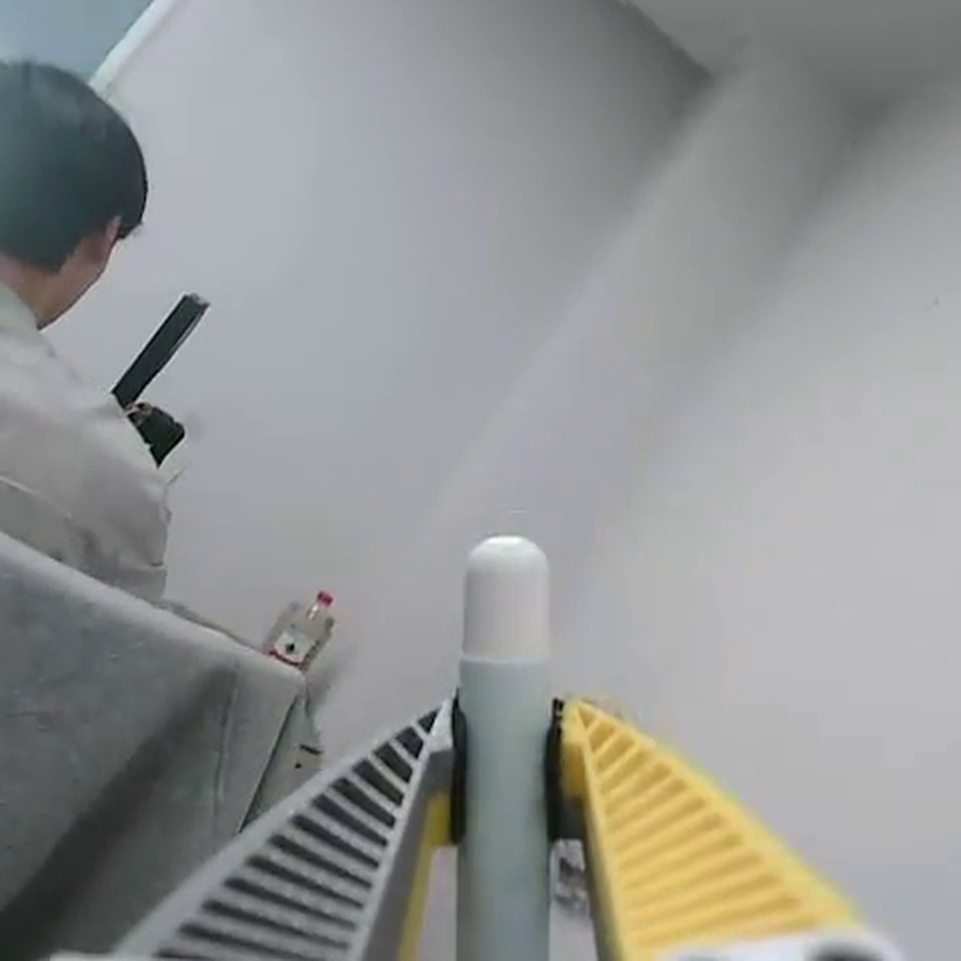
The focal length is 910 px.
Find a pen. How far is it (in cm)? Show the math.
Pixel: (507, 761)
Edge pixels: (465, 748), (545, 749)
Size in pixels = sqrt((545 - 465)^2 + (749 - 748)^2) = 80 px
True size ≈ 1.1 cm
Depth = focal length * true size / size in pixels = 910 * 1.1 / 80 = 12.5 cm
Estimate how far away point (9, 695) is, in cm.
51.9
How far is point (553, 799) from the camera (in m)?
0.125
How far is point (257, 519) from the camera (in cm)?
180.5
